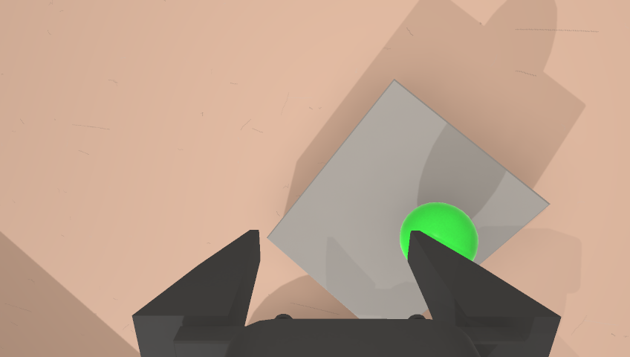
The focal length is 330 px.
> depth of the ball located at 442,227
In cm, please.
16.4
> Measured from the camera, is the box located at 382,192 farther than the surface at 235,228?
no
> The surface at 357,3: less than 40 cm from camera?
yes
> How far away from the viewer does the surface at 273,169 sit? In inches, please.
10.0
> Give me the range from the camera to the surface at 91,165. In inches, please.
11.8
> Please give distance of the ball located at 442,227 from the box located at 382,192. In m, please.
0.048
